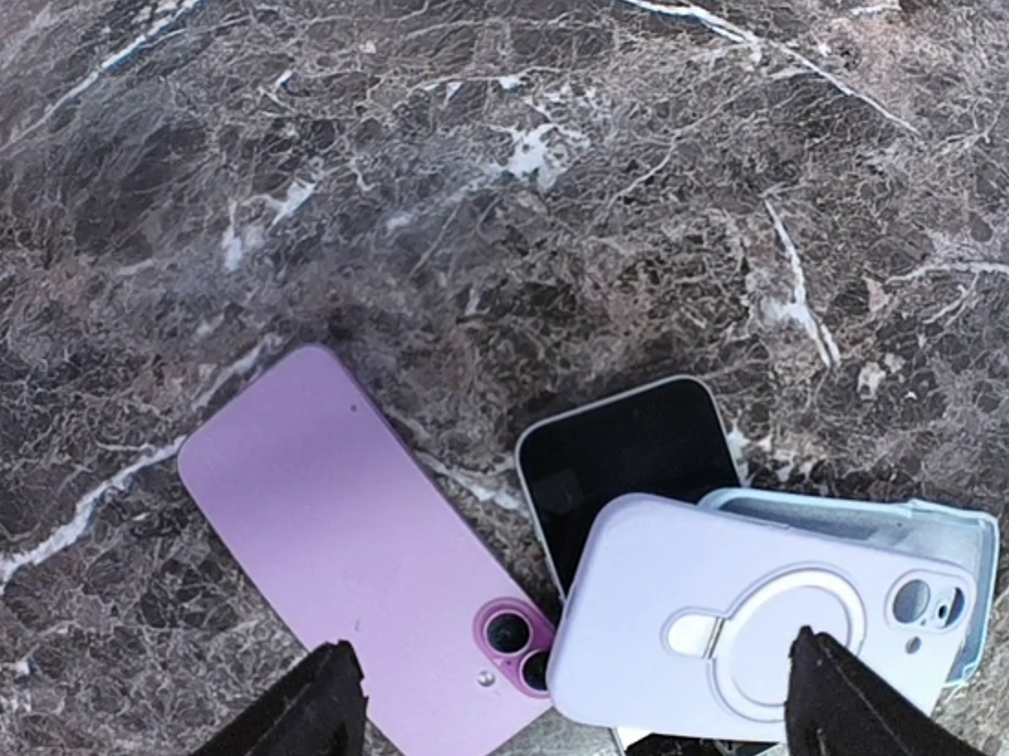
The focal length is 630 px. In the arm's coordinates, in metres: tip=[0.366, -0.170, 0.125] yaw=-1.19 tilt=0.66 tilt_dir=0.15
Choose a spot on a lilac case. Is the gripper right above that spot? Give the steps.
Lilac case: at (297, 471)
Where the gripper would land: (519, 585)
Gap right in the image ~ -0.072 m
Gap up in the image ~ 0.035 m
Image right, in the arm's axes = (cos(yaw), sin(yaw)) = (cos(-1.19), sin(-1.19)) = (0.372, -0.928)
Image up, in the arm's axes = (-sin(yaw), cos(yaw)) = (0.928, 0.372)
Move = gap right * image right + gap up * image up = -0.072 * (0.372, -0.928) + 0.035 * (0.928, 0.372) = (0.006, 0.080) m
Goal = tip + move = (0.366, -0.170) + (0.006, 0.080) = (0.372, -0.090) m
Length of the move = sqrt(0.006**2 + 0.080**2) = 0.080 m
Lined up (within 0.02 m)? 0.080 >= 0.02, so no
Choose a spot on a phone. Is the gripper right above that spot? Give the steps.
Phone: at (652, 438)
Where the gripper would land: (519, 585)
Gap right in the image ~ 0.044 m
Gap up in the image ~ 0.047 m
Image right, in the arm's axes = (cos(yaw), sin(yaw)) = (cos(-1.19), sin(-1.19)) = (0.372, -0.928)
Image up, in the arm's axes = (-sin(yaw), cos(yaw)) = (0.928, 0.372)
Move = gap right * image right + gap up * image up = 0.044 * (0.372, -0.928) + 0.047 * (0.928, 0.372) = (0.060, -0.023) m
Goal = tip + move = (0.366, -0.170) + (0.060, -0.023) = (0.426, -0.193) m
Length of the move = sqrt(0.060**2 + (-0.023)**2) = 0.064 m
Lined up (within 0.02 m)? 0.064 >= 0.02, so no
